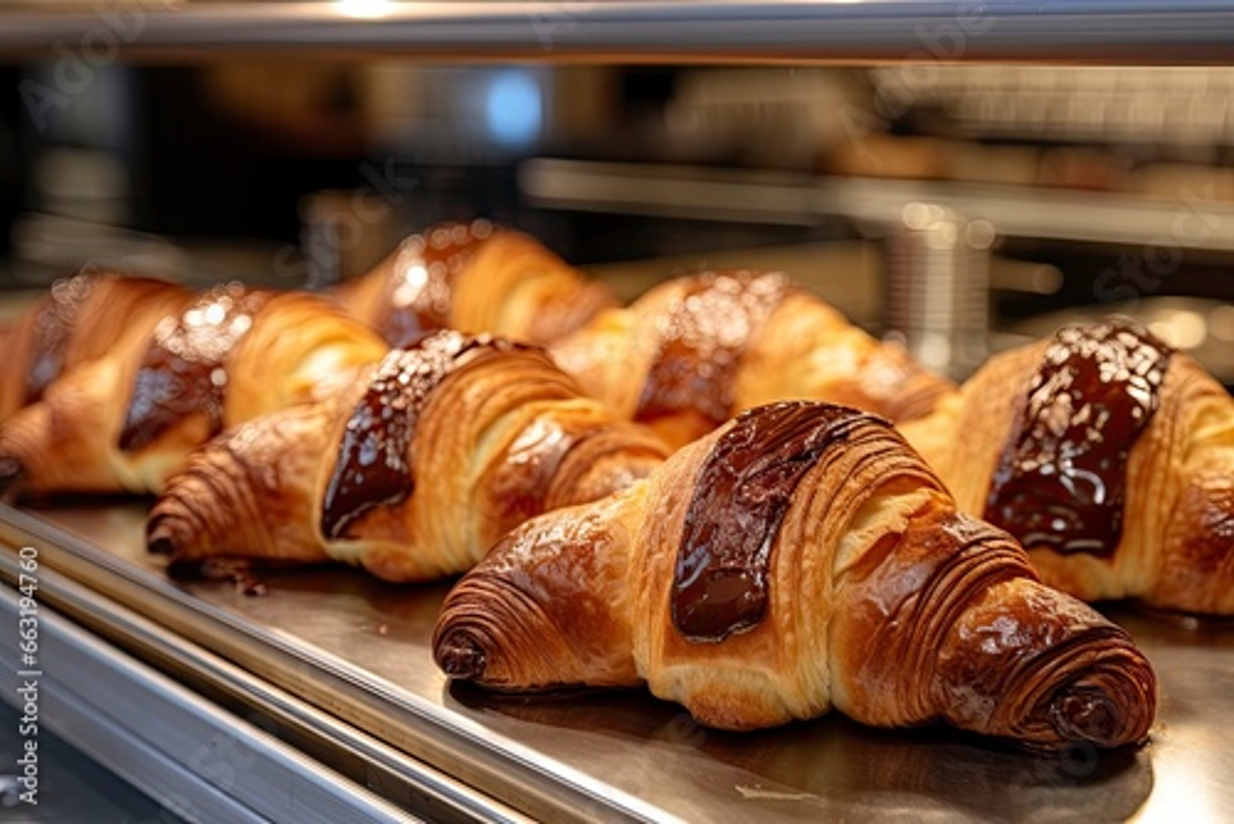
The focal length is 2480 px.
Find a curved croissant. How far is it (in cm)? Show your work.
Position in the image: (798, 595)
Endpoints: (482, 561), (1148, 664)
Size in the image = √((1148 − 482)² + (664 − 561)²) = 674 px
Real size ≈ 14.0 cm
Distance = focal length × real size / size in the image = 2480 × 14.0 / 674 = 51.5 cm
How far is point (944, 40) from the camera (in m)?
0.481
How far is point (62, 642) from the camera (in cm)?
62.7
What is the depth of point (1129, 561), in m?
0.579
